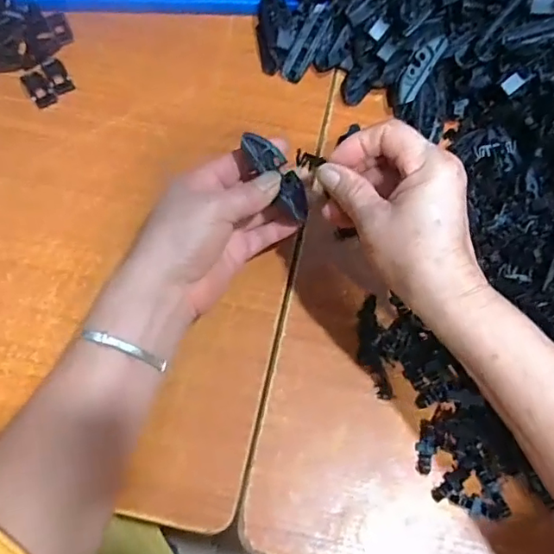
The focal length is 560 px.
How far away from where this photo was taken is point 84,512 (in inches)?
11.75

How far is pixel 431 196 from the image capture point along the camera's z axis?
312 mm

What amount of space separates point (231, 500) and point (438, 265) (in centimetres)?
20.5

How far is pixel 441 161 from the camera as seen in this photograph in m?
0.318

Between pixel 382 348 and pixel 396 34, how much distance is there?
0.959 feet

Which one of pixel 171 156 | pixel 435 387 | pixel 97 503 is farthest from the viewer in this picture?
pixel 171 156

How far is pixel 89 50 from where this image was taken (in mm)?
532

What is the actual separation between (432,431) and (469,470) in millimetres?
34

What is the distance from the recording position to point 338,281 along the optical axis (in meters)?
0.442

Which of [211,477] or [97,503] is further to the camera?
[211,477]

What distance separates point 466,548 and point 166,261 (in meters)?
0.269

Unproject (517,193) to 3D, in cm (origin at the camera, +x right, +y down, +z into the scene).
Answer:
(19.7, -6.8, 45.6)

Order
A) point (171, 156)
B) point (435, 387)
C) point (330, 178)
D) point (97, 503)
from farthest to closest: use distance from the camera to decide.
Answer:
point (171, 156) → point (435, 387) → point (330, 178) → point (97, 503)

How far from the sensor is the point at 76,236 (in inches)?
17.64

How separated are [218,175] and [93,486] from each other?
215 mm

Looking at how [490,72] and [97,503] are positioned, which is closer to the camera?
[97,503]

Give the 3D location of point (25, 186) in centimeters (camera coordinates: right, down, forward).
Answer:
(-21.1, -7.6, 46.6)

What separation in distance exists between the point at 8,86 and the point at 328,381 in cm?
39.2

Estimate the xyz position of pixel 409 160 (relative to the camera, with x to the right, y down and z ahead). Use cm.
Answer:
(7.8, -6.9, 32.8)

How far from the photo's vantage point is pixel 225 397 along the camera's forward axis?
399 mm

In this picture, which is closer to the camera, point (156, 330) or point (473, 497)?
point (156, 330)

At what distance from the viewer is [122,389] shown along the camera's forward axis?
320 mm

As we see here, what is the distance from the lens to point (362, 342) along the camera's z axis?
0.423m
